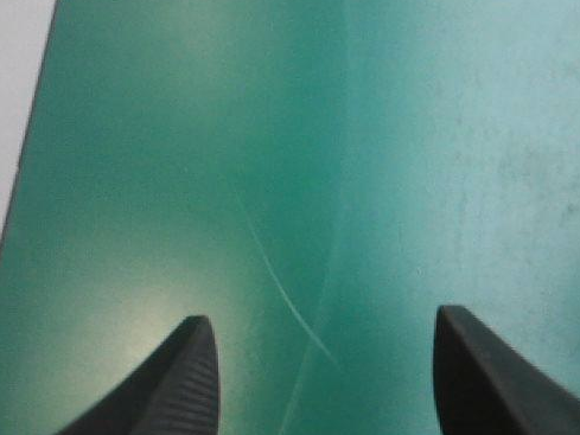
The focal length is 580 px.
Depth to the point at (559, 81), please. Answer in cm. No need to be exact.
Approx. 33 cm
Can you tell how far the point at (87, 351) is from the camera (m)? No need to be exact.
Approx. 0.35 m
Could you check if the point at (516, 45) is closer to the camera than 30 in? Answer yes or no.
Yes
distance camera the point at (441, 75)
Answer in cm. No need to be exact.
Approx. 34 cm
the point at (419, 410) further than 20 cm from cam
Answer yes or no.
Yes
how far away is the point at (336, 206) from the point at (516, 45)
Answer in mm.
Approx. 141 mm
